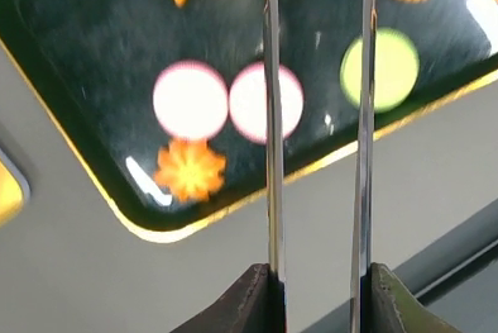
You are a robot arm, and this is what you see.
Query: Is the orange flower cookie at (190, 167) less than 2 cm wide from edge to edge? Format: JSON
Result: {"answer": false}
Query: Left or right: which way does the orange flower cookie travel to reach the black tray at (89, 27) in this shot? Format: JSON
Result: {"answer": "left"}
Query: In screen terms, is the orange flower cookie up or down from the black tray at (89, 27)? Format: JSON
Result: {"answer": "down"}
